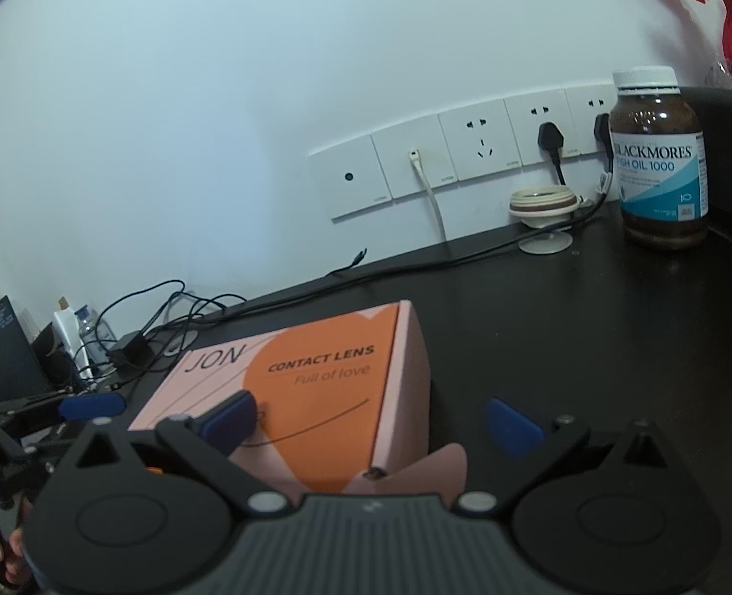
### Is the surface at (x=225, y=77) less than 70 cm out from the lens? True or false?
true

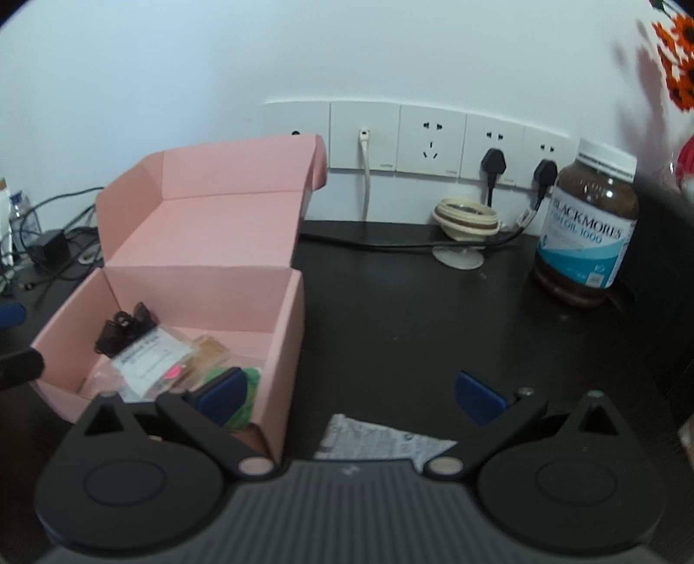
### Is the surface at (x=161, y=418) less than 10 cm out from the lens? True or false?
true

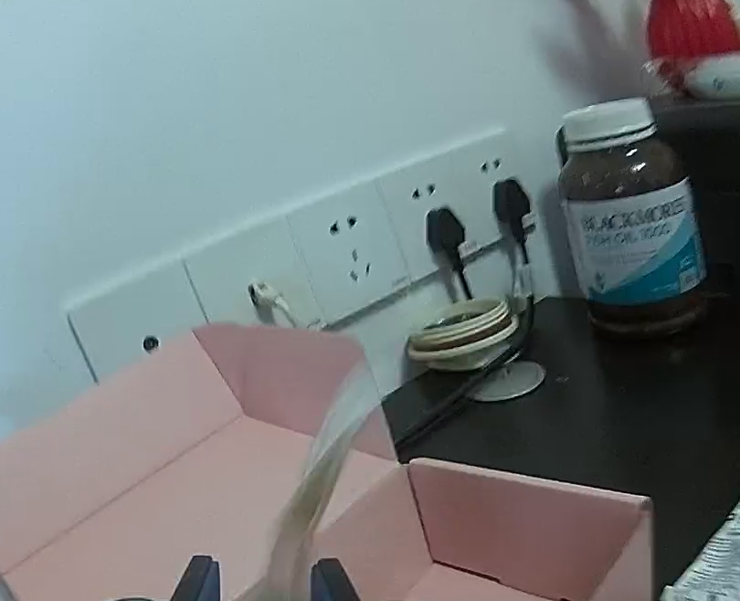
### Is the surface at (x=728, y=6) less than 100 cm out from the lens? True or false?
true

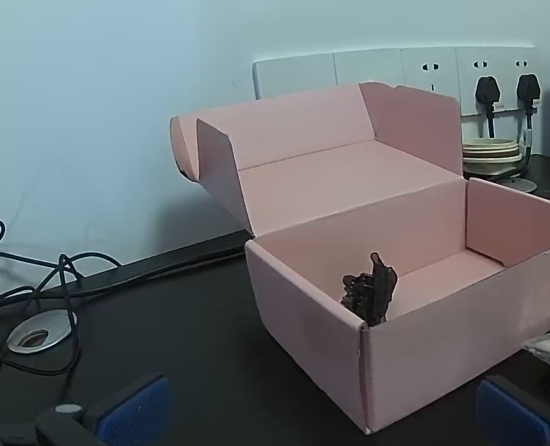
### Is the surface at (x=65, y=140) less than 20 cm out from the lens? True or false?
false

